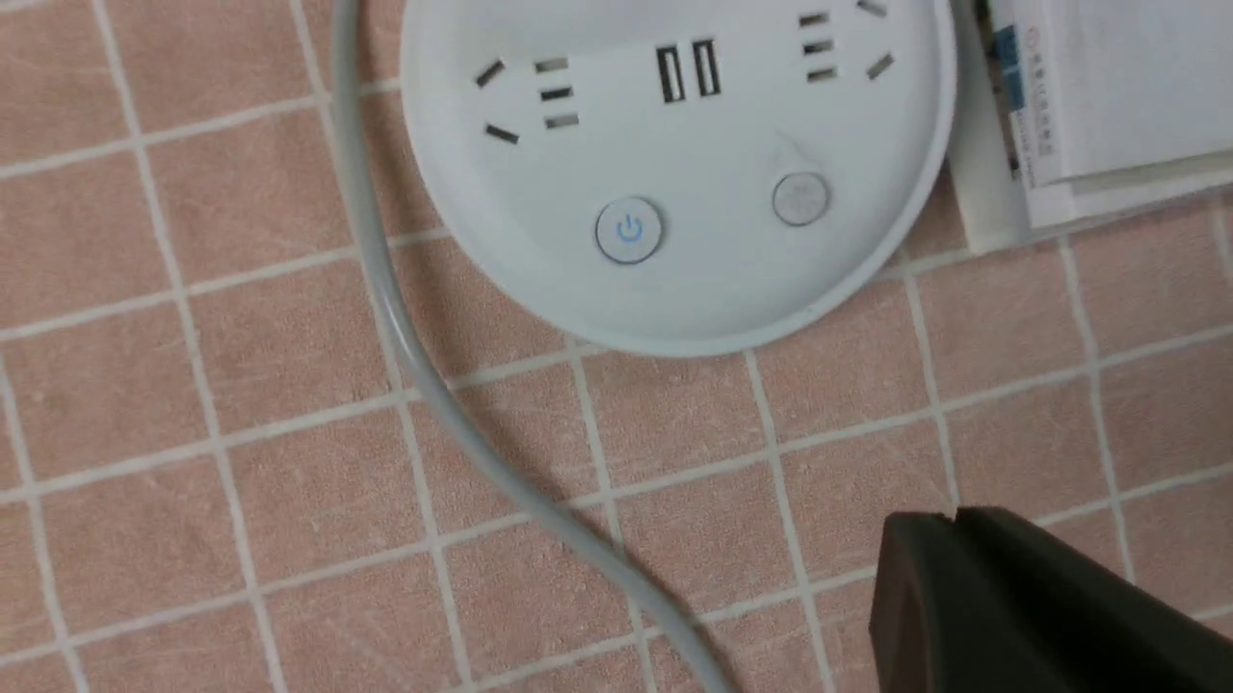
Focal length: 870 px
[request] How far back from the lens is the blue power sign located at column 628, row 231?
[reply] 0.219 metres
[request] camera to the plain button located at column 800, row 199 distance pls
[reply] 0.225 metres
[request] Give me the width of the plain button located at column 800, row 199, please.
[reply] 0.015 metres
